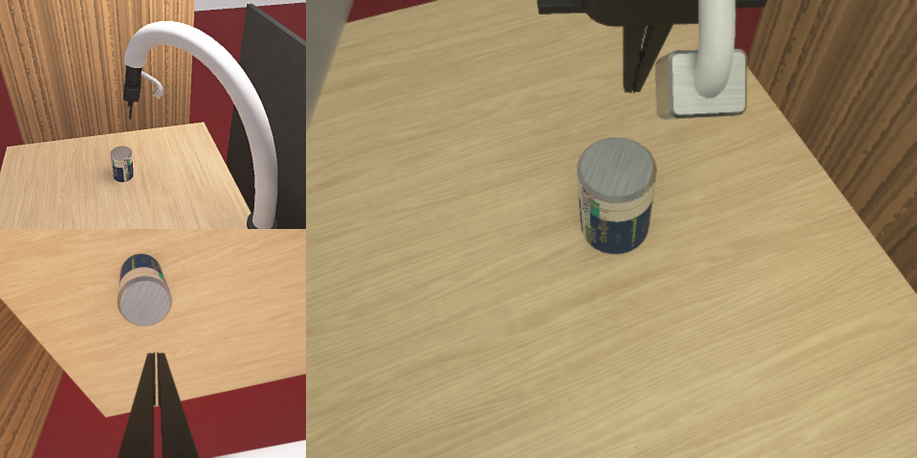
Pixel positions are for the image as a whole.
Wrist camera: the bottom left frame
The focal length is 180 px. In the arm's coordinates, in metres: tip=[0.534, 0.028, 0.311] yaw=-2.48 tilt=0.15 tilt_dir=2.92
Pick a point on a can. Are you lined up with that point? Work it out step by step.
Can: pixel (143, 291)
Where the gripper would land: (139, 251)
Offset right in the image ~ -0.001 m
Offset up in the image ~ -0.019 m
Image right, in the arm's axes = (cos(yaw), sin(yaw)) = (cos(-2.48), sin(-2.48)) = (-0.789, -0.614)
Image up, in the arm's axes = (-sin(yaw), cos(yaw)) = (0.614, -0.789)
Move = offset right * image right + offset up * image up = -0.001 * (-0.789, -0.614) + (-0.019) * (0.614, -0.789) = (-0.011, 0.016) m
Target = tip + move = (0.534, 0.028) + (-0.011, 0.016) = (0.523, 0.044) m
Length of the move = sqrt((-0.011)**2 + 0.016**2) = 0.019 m
Lined up (within 0.02 m)? 0.019 < 0.02, so yes
